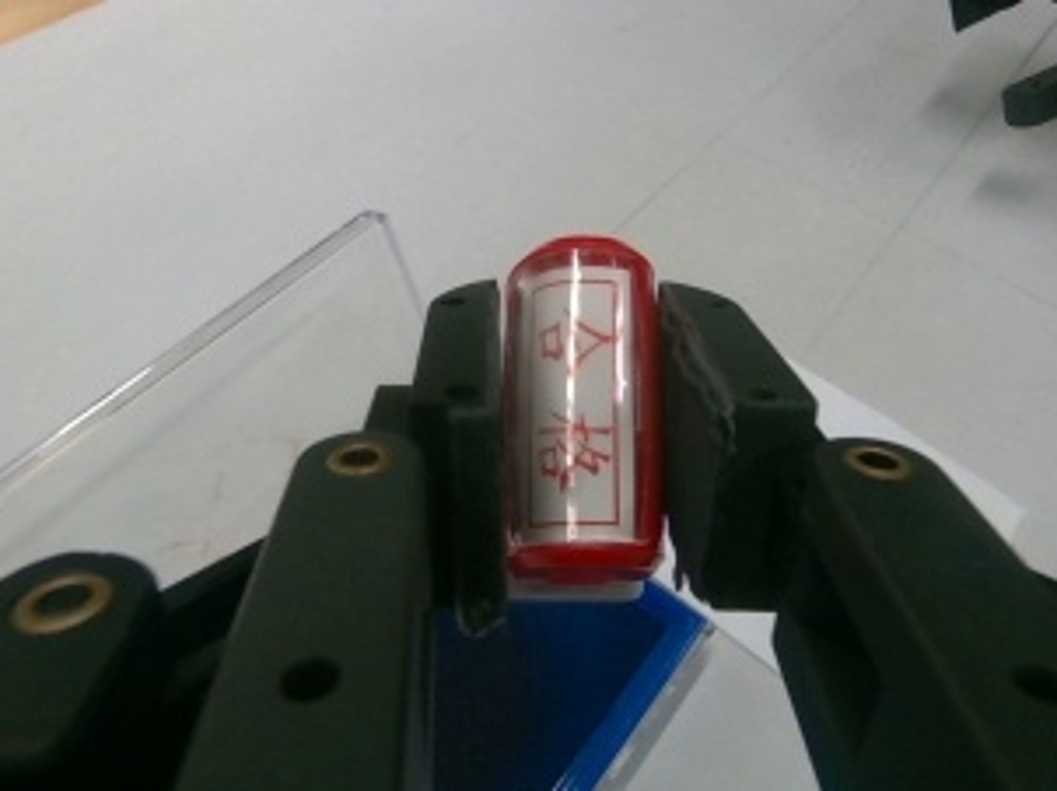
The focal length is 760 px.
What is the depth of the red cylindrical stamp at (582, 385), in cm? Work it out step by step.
True size ≈ 4.9 cm
Edges: (582, 239), (582, 586)
Size in the image = 586 - 239 = 347 px
Depth = focal length × true size / size in the image = 760 × 4.9 / 347 = 10.7 cm
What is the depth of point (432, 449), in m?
0.086
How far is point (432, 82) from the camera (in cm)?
36.8
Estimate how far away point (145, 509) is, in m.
0.235
